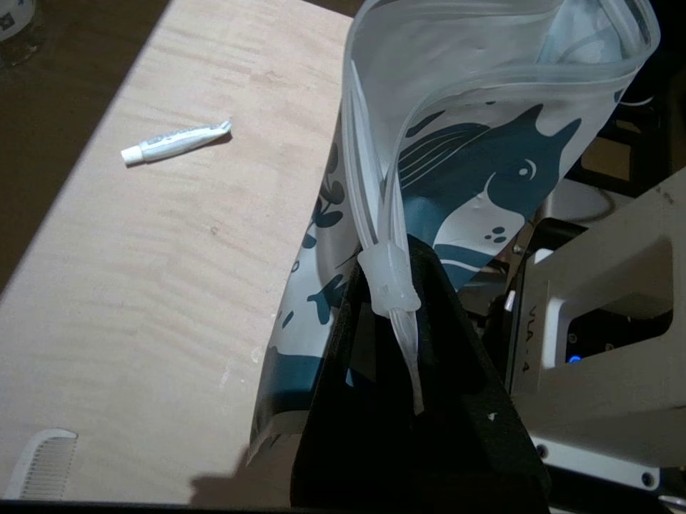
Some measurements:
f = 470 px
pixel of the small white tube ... 176,143
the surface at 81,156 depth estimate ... 30.5 centimetres.
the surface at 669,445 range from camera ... 30.1 centimetres.
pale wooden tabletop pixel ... 133,285
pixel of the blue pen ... No blue pen visible.
